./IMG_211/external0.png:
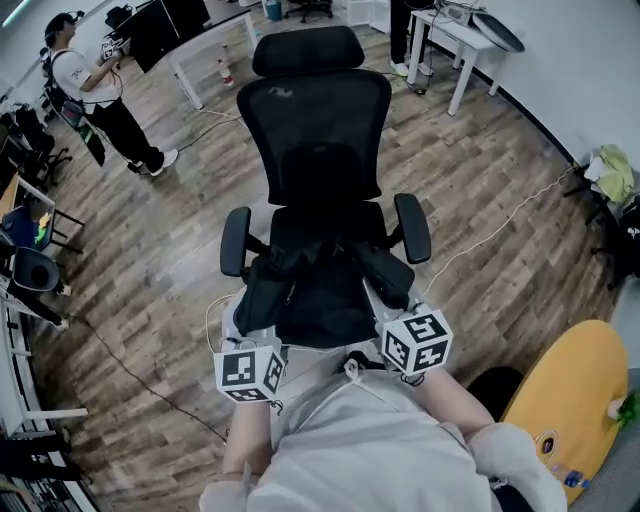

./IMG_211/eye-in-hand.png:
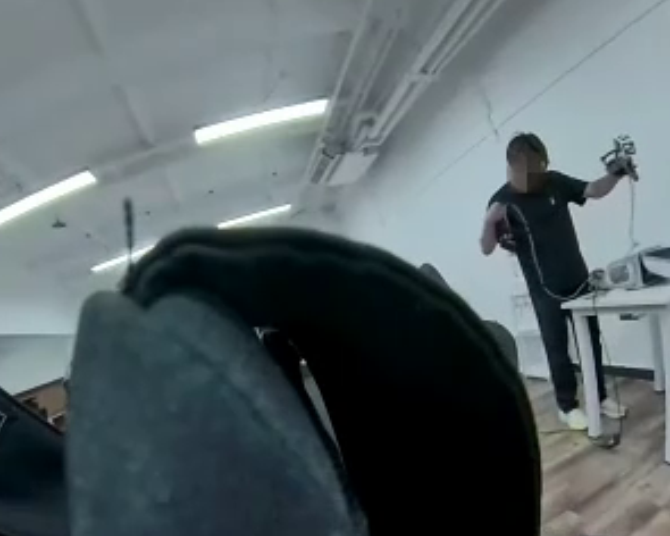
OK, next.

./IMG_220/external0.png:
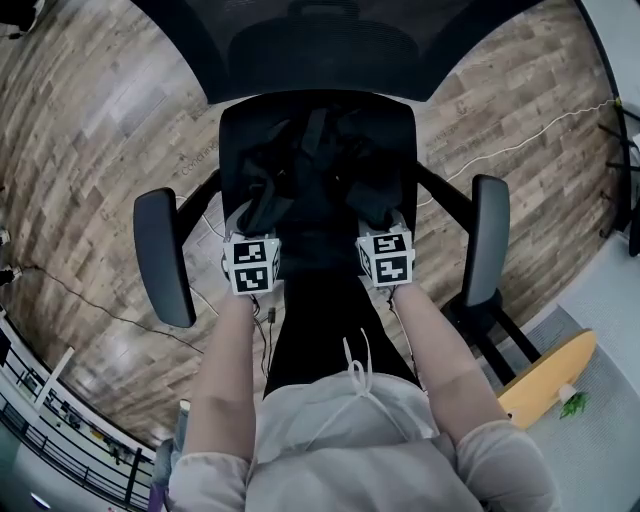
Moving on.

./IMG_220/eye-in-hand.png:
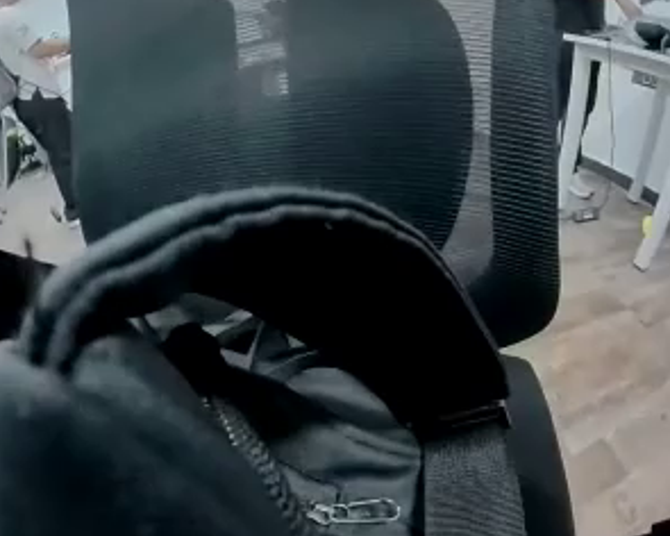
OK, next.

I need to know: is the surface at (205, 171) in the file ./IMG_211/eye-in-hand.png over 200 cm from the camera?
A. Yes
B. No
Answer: A
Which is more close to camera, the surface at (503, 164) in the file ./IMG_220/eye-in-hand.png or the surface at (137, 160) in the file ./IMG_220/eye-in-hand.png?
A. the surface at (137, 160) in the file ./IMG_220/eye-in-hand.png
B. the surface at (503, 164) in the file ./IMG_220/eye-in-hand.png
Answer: B
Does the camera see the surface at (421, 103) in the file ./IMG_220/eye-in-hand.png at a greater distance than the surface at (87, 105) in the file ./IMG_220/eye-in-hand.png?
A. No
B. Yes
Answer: A
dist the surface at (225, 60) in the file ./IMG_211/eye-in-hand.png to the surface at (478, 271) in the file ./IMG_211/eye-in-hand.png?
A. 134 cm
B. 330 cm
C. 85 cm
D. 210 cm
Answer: B
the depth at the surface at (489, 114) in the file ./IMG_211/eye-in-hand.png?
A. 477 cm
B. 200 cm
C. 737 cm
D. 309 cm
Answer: D
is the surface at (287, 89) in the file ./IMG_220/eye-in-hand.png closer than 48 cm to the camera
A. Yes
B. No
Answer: A
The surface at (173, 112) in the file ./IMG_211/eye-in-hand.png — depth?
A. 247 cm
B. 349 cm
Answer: B
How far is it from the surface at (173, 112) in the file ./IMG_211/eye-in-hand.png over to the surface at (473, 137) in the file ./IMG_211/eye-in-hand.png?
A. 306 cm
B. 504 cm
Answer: A
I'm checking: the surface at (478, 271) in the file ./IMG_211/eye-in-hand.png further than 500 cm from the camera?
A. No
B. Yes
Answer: A
